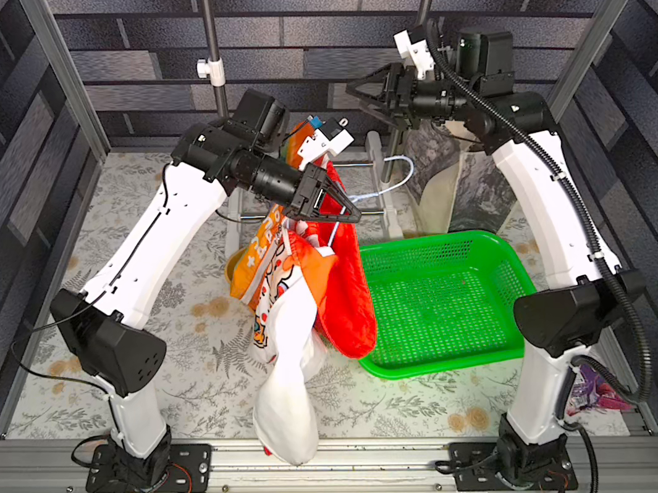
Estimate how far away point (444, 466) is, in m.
0.76
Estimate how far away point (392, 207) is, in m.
1.07
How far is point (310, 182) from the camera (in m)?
0.57
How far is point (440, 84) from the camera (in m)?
0.64
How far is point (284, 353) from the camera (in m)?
0.57
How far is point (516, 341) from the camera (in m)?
0.90
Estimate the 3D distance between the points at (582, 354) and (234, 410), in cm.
57.1
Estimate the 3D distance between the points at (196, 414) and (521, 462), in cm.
53.7
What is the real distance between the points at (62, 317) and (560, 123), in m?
1.20
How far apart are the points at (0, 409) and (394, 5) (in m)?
1.14
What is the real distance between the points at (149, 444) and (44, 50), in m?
0.84
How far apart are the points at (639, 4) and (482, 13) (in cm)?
28.7
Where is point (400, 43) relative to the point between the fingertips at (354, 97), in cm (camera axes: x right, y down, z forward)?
6.5, -7.5, -3.1
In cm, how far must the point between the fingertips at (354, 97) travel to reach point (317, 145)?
13.5
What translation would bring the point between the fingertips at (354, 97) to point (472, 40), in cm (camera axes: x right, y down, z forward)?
13.4, -4.4, -13.8
